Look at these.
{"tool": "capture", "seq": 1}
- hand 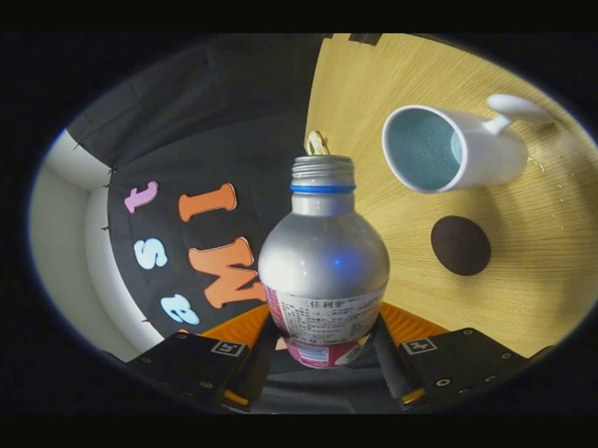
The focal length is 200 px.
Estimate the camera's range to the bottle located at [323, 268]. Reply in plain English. Close to 3 in.
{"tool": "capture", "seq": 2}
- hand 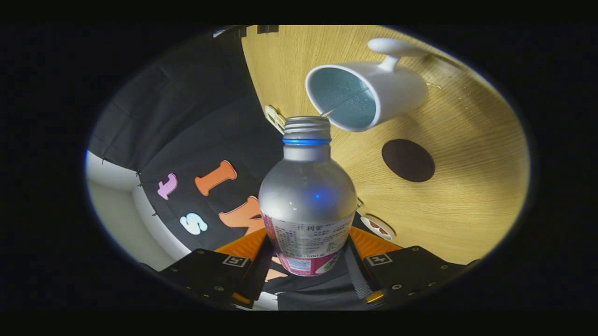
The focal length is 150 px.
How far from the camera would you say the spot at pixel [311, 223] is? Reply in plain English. Somewhere near 3 in.
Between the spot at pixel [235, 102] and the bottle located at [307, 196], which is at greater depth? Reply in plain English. Looks like the spot at pixel [235, 102].
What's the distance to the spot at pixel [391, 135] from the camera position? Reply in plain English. About 6 in from the camera.
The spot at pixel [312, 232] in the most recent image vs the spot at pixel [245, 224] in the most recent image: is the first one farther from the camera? No.
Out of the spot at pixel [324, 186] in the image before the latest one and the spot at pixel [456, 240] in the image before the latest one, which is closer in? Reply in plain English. The spot at pixel [324, 186] in the image before the latest one is closer.
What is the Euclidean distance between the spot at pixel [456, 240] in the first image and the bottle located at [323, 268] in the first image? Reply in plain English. I'd say 6 in.
